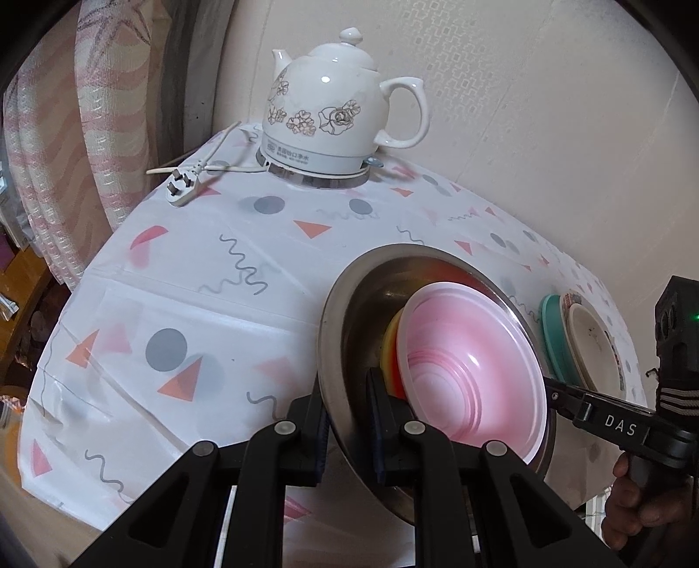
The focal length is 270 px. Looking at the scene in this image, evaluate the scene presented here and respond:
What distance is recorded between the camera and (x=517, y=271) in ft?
1.062

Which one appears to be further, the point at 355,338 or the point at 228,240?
the point at 228,240

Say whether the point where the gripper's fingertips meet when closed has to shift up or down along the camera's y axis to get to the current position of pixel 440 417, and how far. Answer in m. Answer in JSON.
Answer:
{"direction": "down", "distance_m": 0.037}

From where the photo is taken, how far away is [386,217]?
0.287 meters

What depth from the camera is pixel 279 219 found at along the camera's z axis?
0.784 ft

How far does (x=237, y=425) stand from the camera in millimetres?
134

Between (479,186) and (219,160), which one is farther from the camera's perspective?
(479,186)

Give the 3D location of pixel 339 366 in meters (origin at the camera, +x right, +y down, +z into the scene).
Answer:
(-0.003, 0.025, 0.106)

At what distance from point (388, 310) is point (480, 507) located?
0.119 metres

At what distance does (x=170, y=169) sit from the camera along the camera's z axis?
0.247 metres

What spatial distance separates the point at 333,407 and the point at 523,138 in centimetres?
52.9

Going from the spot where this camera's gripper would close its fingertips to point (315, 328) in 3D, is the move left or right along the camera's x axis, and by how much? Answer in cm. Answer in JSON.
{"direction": "left", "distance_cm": 2.2}

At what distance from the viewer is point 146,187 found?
0.918 feet

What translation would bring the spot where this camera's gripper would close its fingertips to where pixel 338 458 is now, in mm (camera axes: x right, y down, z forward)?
(-5, 55, 9)

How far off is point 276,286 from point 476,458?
0.561 feet

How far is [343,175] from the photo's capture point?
0.292 metres

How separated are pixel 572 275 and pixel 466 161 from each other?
0.326m

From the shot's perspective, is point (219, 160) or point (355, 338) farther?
point (219, 160)

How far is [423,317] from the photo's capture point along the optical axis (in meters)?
0.157

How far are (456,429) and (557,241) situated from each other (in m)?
0.619

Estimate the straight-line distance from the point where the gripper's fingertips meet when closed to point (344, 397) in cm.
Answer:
3.2

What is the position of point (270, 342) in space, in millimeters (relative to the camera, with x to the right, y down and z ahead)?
(-50, 25, 170)

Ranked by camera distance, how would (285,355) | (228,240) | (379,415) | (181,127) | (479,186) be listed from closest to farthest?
1. (379,415)
2. (285,355)
3. (228,240)
4. (181,127)
5. (479,186)

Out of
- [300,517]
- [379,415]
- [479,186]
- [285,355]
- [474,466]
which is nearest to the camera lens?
[474,466]

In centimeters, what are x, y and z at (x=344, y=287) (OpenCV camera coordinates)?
(-0.1, -0.8, 13.1)

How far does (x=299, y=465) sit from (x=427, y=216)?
321 mm

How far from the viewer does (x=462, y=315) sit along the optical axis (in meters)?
0.165
